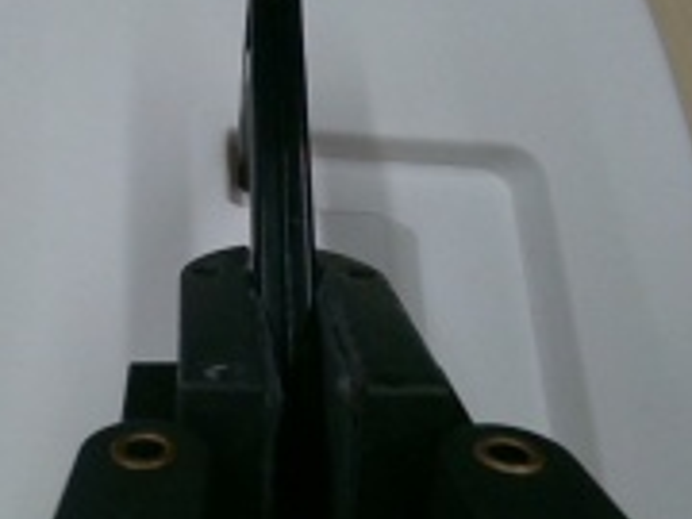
camera proximity the point at (301,167) vs the point at (332,378): The point at (332,378)
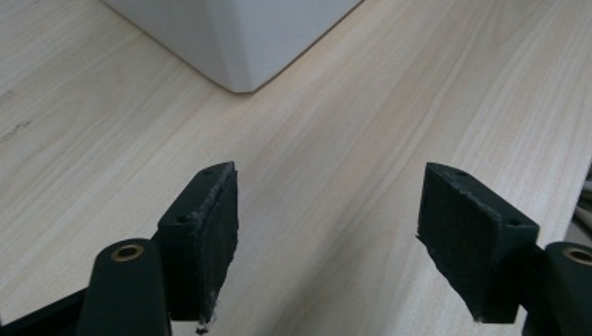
camera proximity the point at (347,168) vs the point at (224,199): The point at (224,199)
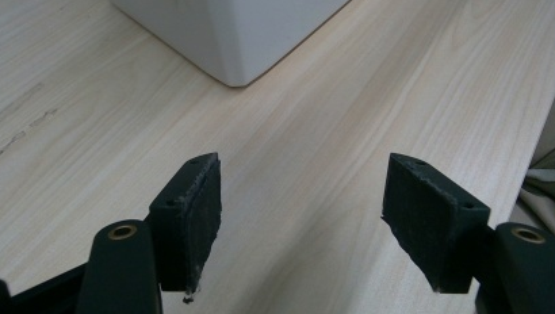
camera proximity the point at (79,88) vs the point at (275,183): The point at (275,183)
